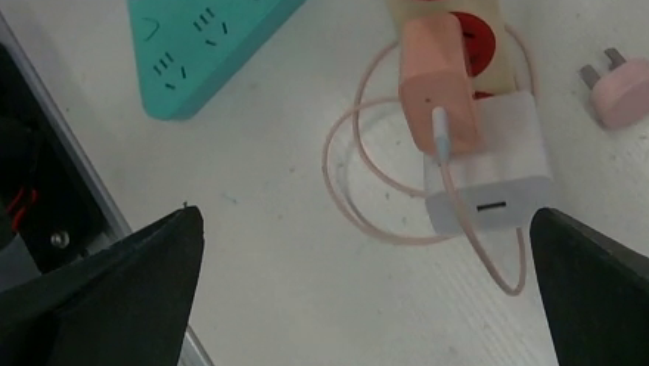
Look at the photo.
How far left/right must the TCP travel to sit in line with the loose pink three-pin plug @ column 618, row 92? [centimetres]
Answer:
right 12.4
